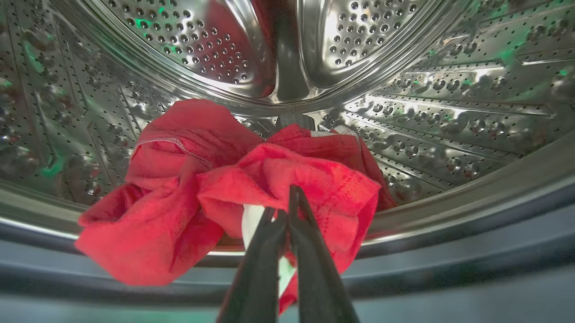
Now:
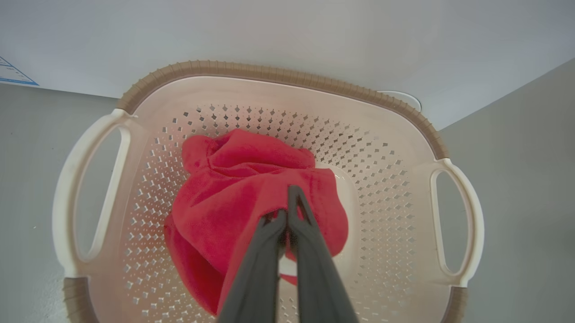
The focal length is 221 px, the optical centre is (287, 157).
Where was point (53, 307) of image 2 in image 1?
out of view
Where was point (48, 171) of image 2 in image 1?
out of view
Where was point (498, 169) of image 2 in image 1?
out of view
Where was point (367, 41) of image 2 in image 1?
out of view
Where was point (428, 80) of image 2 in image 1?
out of view
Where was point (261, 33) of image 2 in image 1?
out of view
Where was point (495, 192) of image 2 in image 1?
out of view
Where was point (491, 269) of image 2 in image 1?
out of view
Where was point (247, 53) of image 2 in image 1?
out of view
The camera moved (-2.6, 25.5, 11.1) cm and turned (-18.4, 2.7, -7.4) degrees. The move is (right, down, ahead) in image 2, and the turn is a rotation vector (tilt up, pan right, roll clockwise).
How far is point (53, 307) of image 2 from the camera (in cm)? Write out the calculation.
Match in image 1: out of view, so can't triangulate
Depth ≈ 23.0 cm
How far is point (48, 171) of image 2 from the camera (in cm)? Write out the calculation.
Match in image 1: out of view, so can't triangulate
Depth ≈ 26.7 cm
